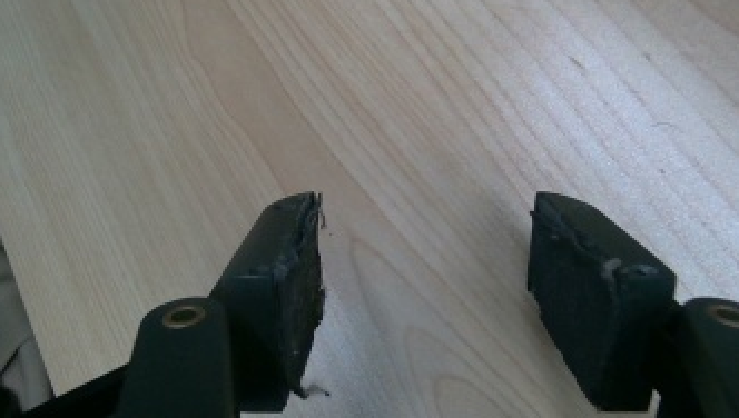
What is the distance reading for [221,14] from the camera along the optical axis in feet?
0.596

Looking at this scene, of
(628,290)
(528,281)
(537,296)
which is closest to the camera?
(628,290)

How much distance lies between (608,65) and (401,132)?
0.060 meters

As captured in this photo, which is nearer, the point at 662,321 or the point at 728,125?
the point at 662,321

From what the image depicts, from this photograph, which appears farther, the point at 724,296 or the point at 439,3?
the point at 439,3

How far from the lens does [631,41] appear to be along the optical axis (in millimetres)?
125

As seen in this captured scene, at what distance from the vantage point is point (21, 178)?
21.1 cm

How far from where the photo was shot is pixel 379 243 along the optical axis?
143 millimetres

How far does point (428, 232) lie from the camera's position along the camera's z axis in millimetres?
138

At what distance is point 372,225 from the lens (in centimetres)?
14.5

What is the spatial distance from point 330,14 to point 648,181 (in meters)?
0.111

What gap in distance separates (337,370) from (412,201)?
0.054m

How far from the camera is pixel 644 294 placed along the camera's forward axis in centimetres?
6.6

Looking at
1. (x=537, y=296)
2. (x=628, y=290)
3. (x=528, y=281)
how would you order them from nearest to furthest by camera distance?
(x=628, y=290), (x=537, y=296), (x=528, y=281)

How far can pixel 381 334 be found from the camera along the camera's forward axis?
0.139 metres

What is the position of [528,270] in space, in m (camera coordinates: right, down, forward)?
(0.040, 0.015, 0.119)

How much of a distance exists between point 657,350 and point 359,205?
0.306ft

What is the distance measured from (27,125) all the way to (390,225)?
0.578ft

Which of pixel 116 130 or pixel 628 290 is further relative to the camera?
pixel 116 130

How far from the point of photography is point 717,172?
0.371 feet

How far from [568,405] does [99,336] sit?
0.161 metres

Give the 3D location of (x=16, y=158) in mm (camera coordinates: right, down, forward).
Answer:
(-153, -22, 214)

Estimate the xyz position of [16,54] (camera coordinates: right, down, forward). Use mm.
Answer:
(-162, -71, 226)
